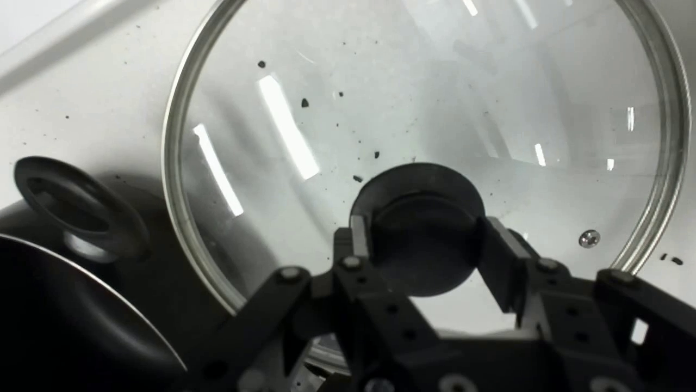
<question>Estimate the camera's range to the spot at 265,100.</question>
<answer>27.7 centimeters</answer>
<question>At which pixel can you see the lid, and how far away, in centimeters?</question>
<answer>424,130, 25.7 centimeters</answer>
